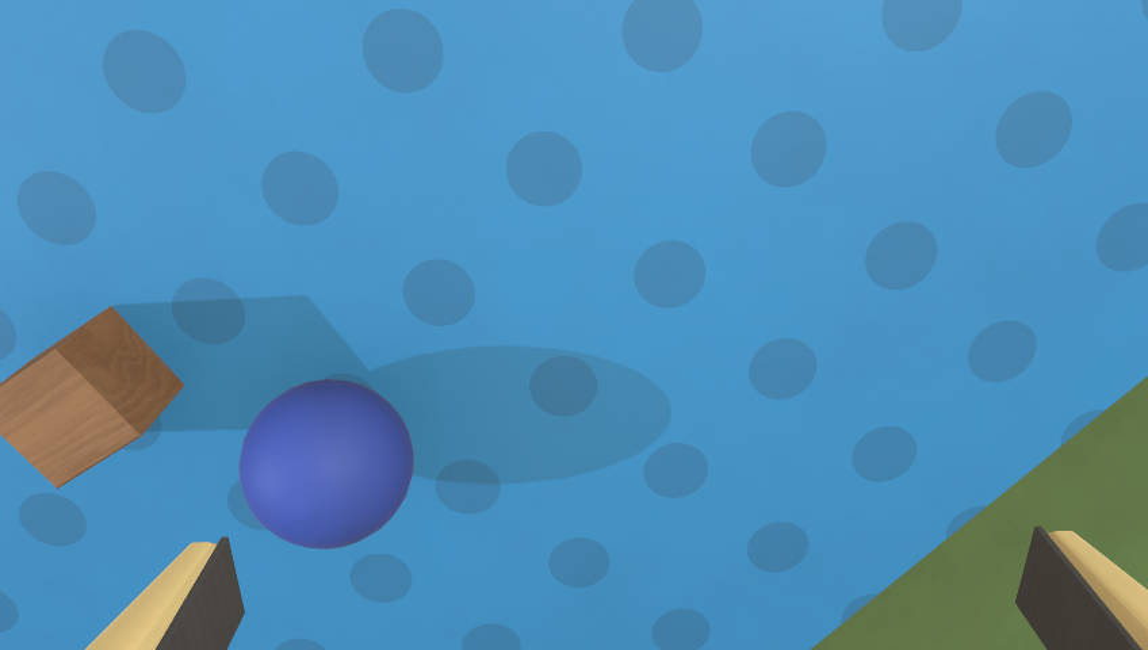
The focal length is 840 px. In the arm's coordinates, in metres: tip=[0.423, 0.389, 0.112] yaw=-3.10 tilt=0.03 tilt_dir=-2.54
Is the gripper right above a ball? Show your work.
Ball: pixel (326, 463)
Spot straight below the gripper: (581, 209)
Offset right in the image ≈ -0.057 m
Offset up in the image ≈ -0.046 m
Image right, in the arm's axes = (cos(yaw), sin(yaw)) = (cos(-3.10), sin(-3.10)) = (-0.999, -0.042)
Image up, in the arm's axes = (-sin(yaw), cos(yaw)) = (0.042, -0.999)
Move = offset right · image right + offset up · image up = -0.057 · (-0.999, -0.042) + (-0.046) · (0.042, -0.999) = (0.055, 0.048) m
Goal = tip + move = (0.423, 0.389) + (0.055, 0.048) = (0.478, 0.437) m
Distance to move = √(0.055² + 0.048²) = 0.073 m
Lined up (within 0.02 m)? 0.073 ≥ 0.02, so no
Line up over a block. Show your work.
Block: pixel (84, 397)
Spot straight below the gripper: (581, 209)
Offset right in the image ≈ -0.111 m
Offset up in the image ≈ -0.033 m
Image right, in the arm's axes = (cos(yaw), sin(yaw)) = (cos(-3.10), sin(-3.10)) = (-0.999, -0.042)
Image up, in the arm's axes = (-sin(yaw), cos(yaw)) = (0.042, -0.999)
Move = offset right · image right + offset up · image up = -0.111 · (-0.999, -0.042) + (-0.033) · (0.042, -0.999) = (0.110, 0.038) m
Goal = tip + move = (0.423, 0.389) + (0.110, 0.038) = (0.533, 0.427) m
Distance to move = √(0.110² + 0.038²) = 0.116 m
Already lined up (within 0.02 m)? 0.116 ≥ 0.02, so no
